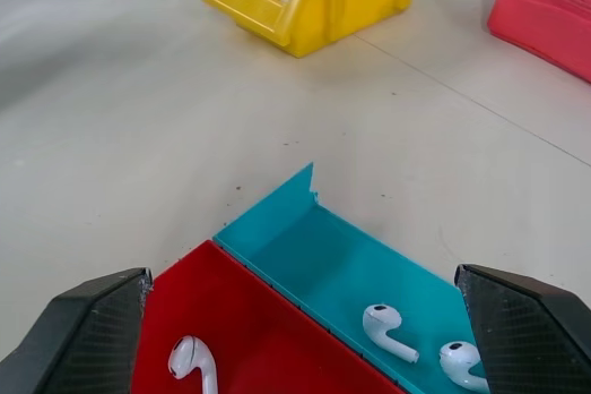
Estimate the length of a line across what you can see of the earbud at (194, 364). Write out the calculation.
Real span ≈ 2.5 cm
Edges: (174, 346), (216, 384)
Span in the image = √((216 − 174)² + (384 − 346)²) = 57 px
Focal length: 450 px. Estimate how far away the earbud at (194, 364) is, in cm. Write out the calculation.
Distance from the camera = focal length × real span / span in the image = 450 × 2.5 / 57 = 19.7 cm
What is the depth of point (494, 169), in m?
0.29
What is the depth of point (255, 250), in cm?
23.9
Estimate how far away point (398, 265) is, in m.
0.24
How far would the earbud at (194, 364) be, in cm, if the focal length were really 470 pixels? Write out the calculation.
Distance from the camera = focal length × real span / span in the image = 470 × 2.5 / 57 = 20.6 cm
